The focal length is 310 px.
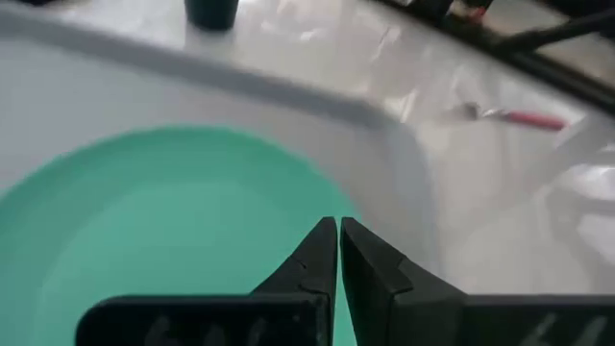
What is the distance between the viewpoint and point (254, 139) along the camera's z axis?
0.923ft

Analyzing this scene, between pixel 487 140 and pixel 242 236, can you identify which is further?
pixel 487 140

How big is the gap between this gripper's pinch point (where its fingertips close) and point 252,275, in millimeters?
130

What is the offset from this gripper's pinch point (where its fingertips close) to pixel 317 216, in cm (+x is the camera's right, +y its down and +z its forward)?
(-0.4, 1.5, 14.9)

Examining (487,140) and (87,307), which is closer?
(87,307)

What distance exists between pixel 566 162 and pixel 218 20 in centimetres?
48.4

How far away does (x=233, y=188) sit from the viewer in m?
0.255

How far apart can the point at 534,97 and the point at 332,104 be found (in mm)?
383

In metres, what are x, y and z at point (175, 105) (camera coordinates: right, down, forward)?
(-0.128, -0.067, 0.294)

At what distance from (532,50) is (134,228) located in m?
0.644

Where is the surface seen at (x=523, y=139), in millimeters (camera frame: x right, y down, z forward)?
(289, -49, 418)

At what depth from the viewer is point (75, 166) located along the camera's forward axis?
216 millimetres

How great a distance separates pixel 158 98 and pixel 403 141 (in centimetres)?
24.5

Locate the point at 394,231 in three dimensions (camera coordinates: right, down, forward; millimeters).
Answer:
(75, 49, 276)

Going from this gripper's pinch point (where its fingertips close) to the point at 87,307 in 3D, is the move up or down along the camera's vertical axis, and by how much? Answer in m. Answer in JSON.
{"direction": "down", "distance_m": 0.057}

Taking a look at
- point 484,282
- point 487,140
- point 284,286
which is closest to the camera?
point 284,286

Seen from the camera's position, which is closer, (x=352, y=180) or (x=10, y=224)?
(x=10, y=224)

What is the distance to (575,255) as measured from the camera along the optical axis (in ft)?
1.069

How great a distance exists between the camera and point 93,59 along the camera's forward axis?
300mm

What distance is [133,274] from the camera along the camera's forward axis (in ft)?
0.649

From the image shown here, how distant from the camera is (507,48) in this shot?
0.509 metres

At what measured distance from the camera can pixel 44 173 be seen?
8.07 inches

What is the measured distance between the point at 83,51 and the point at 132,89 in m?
0.065

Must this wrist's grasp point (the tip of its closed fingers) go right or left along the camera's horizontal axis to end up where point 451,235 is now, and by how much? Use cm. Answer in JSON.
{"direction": "right", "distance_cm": 12.3}

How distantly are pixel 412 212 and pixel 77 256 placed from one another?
0.868ft

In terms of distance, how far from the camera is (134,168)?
23.7cm

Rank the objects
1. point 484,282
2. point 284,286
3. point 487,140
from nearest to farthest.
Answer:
point 284,286 → point 484,282 → point 487,140
